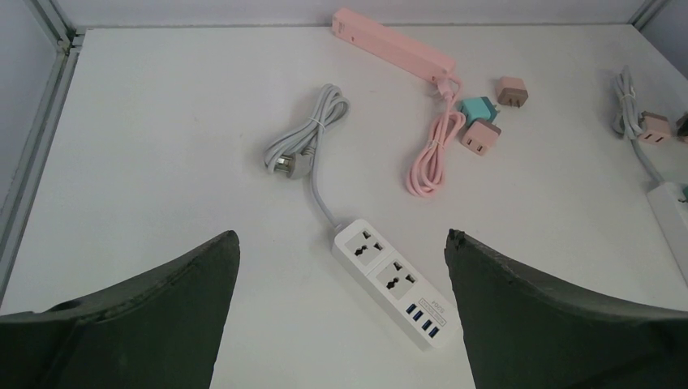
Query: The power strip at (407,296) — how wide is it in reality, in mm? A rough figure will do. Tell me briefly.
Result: Looks like 53 mm.
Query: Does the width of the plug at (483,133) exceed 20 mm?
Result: yes
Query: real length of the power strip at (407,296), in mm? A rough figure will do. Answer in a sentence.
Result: That's around 158 mm.
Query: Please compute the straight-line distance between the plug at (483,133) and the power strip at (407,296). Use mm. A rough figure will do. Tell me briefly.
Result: Estimated: 279 mm.
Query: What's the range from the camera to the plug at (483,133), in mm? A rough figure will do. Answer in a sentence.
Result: Its depth is about 507 mm.
